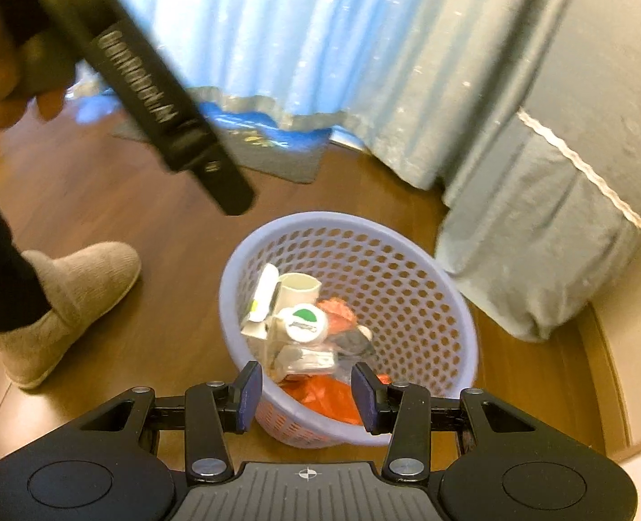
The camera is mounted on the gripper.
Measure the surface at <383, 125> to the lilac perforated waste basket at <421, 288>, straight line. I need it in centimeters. 71.3
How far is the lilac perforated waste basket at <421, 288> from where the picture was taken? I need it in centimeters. 39.0
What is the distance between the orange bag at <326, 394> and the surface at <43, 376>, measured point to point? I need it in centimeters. 38.9
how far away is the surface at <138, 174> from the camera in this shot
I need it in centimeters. 70.1
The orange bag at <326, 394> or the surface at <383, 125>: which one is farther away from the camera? surface at <383, 125>
